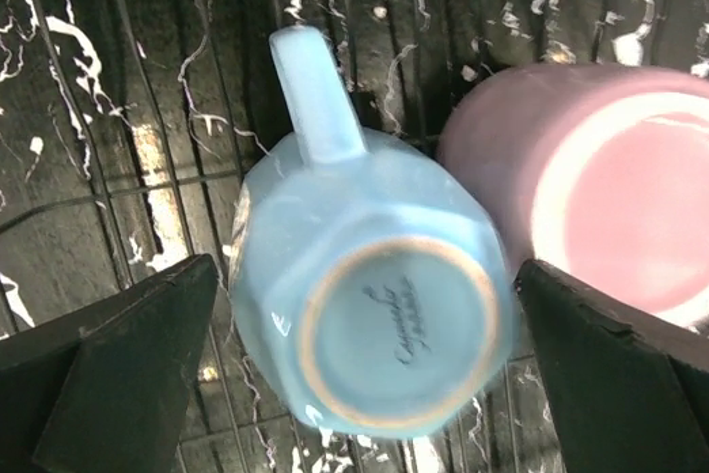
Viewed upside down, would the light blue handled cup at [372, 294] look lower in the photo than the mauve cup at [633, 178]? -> no
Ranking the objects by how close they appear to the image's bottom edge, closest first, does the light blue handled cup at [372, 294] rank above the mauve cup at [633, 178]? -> yes
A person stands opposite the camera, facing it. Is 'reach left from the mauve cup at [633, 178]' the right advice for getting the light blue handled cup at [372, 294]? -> no
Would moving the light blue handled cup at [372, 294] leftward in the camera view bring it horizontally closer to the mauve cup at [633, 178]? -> no
